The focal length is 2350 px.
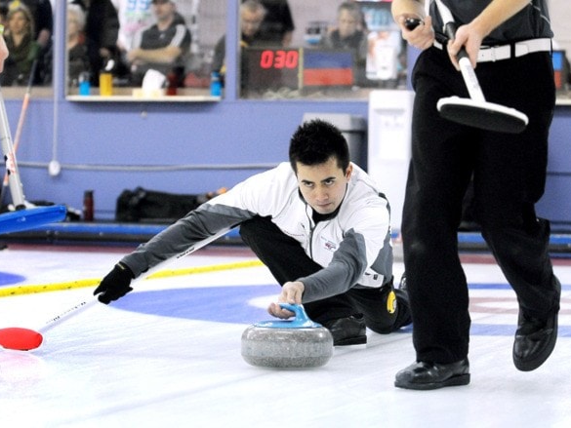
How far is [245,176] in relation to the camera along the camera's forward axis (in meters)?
19.6

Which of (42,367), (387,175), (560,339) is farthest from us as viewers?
(387,175)

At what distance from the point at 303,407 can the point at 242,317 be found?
3.88 meters

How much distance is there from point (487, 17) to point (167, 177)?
14070 mm

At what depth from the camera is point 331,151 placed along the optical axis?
7.52m

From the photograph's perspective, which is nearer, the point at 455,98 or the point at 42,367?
the point at 455,98

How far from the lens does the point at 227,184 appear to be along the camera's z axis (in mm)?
19640

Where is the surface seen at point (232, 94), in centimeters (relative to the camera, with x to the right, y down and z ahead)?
(-44, -100, 1958)

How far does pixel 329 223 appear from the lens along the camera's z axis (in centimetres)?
799

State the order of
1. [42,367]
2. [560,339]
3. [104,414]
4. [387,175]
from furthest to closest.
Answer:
[387,175] → [560,339] → [42,367] → [104,414]

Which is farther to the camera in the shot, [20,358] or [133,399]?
[20,358]

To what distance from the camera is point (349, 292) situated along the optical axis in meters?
8.44

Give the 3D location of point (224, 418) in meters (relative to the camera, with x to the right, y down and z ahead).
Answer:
(-0.14, 0.48, 5.51)

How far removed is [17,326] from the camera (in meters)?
8.94

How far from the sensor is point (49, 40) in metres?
20.8

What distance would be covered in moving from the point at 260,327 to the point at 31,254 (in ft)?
32.1

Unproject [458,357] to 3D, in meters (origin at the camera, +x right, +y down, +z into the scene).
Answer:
(0.47, 0.39, 6.38)

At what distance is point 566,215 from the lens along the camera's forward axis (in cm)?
1799

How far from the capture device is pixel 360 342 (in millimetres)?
8172

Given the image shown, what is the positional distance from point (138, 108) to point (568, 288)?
831 centimetres

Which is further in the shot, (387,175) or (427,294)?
(387,175)

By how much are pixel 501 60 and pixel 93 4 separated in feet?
47.4

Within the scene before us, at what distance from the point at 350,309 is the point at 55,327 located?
107cm
